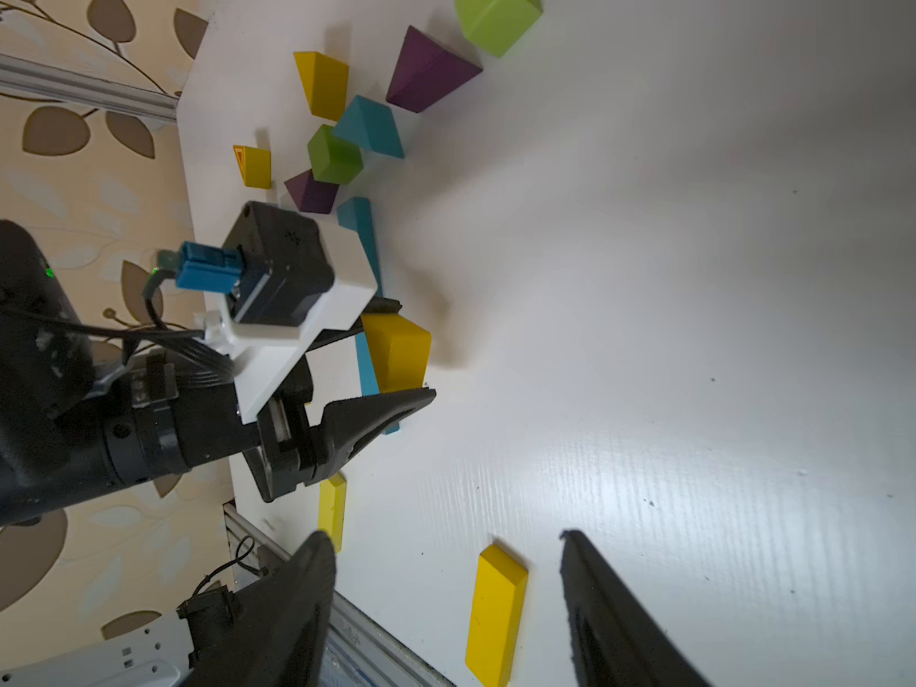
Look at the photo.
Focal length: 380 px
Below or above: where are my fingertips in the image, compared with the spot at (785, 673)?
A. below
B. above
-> B. above
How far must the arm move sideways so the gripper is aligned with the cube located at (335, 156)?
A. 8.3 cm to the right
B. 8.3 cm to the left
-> B. 8.3 cm to the left
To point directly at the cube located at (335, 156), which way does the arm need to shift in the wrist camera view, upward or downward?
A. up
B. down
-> A. up
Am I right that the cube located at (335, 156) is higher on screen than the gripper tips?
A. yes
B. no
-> A. yes
